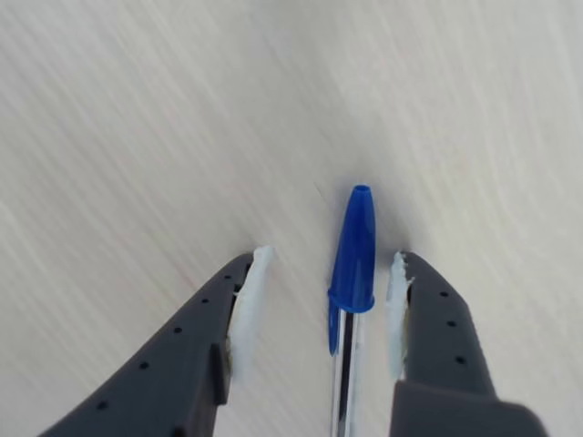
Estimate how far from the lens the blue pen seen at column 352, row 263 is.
4in.

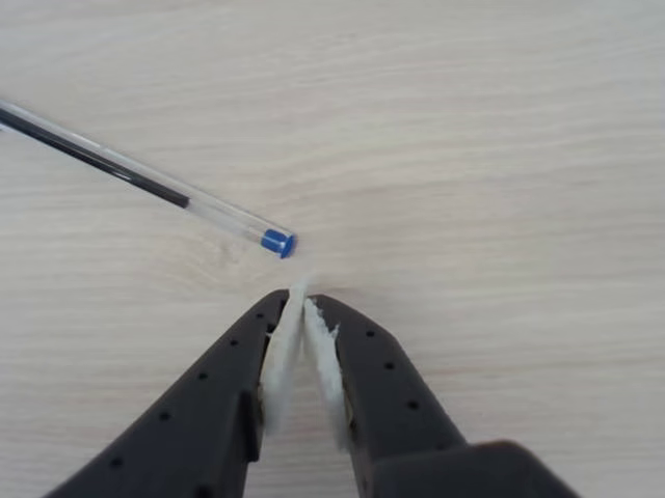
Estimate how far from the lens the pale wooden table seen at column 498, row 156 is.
5in.

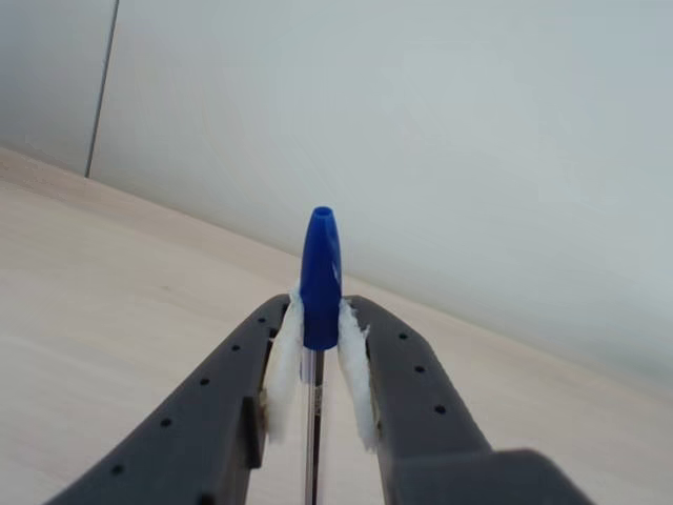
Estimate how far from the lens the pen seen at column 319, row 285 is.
4in.

